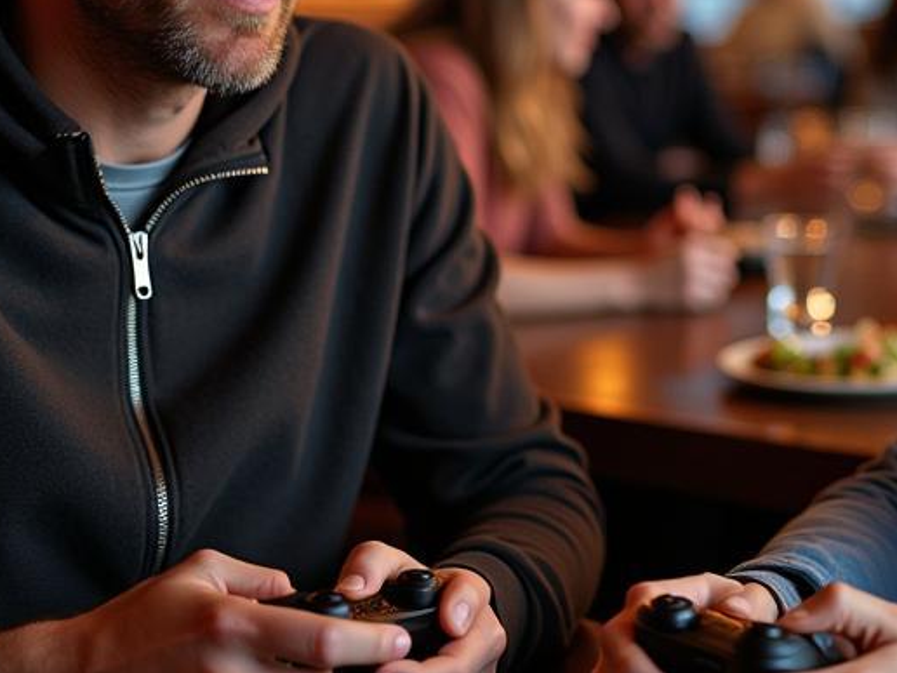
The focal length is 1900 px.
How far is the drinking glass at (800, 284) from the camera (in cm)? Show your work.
Edge pixels: (791, 214), (796, 337)
True span ≈ 16.9 cm
Apparent span = √((796 − 791)² + (337 − 214)²) = 123 px
Depth = focal length × true span ÷ apparent span = 1900 × 16.9 ÷ 123 = 261.1 cm
